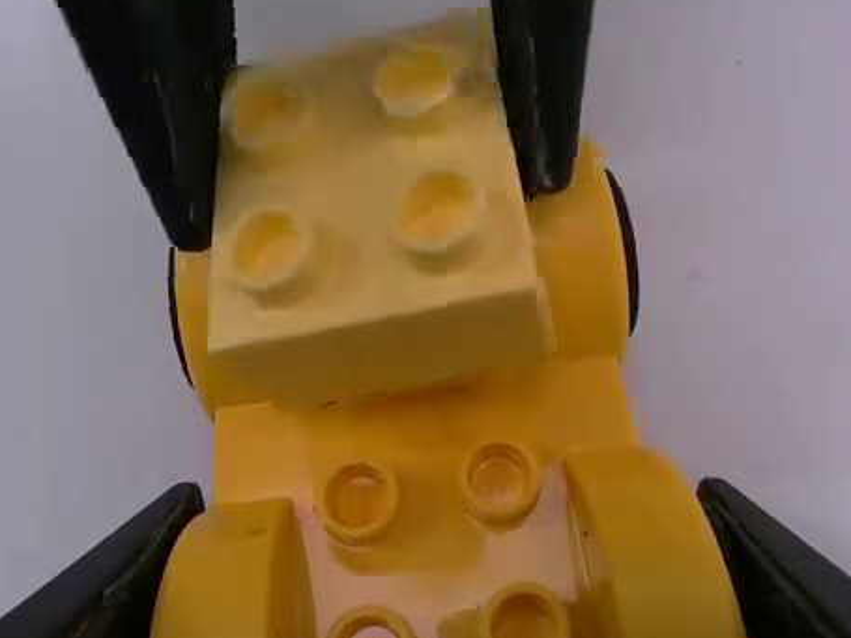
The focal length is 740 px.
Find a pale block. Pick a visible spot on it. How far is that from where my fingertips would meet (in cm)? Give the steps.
Where the fingertips would meet: pixel (454, 524), depth ≈ 9.5 cm
Pale block: pixel (373, 219), depth ≈ 7.2 cm
Ahead = object depth - fingertip depth = 7.2 - 9.5 = -2.3 cm
Right of the fingertips ≈ -0.8 cm
Down from the fingertips ≈ -3.8 cm
Distance = √(ahead² + right² + down²) = √((-2.3)² + (-0.8)² + (-3.8)²) = 4.5 cm
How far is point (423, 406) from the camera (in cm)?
8.6
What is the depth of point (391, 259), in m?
0.070
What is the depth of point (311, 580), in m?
0.078
